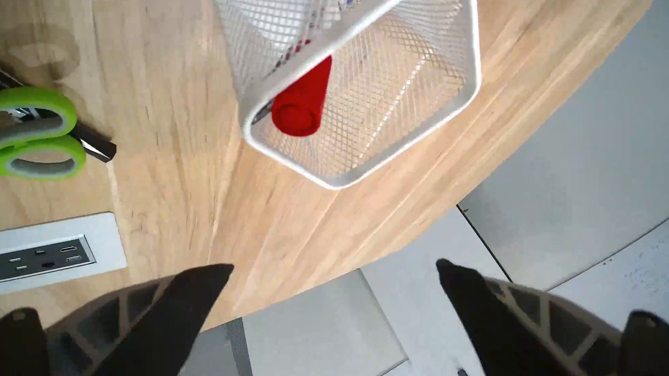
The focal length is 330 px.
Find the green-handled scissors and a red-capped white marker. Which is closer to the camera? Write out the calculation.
Green-handled scissors: at (16, 137), depth: about 15.1 cm
Red-capped white marker: at (301, 104), depth: about 10.6 cm
Depths: 10.6 < 15.1
Closer to the camera: red-capped white marker
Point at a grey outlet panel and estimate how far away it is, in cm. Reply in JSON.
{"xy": [11, 262], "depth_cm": 25.6}
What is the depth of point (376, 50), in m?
0.188
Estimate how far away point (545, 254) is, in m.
1.894
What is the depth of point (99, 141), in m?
0.203
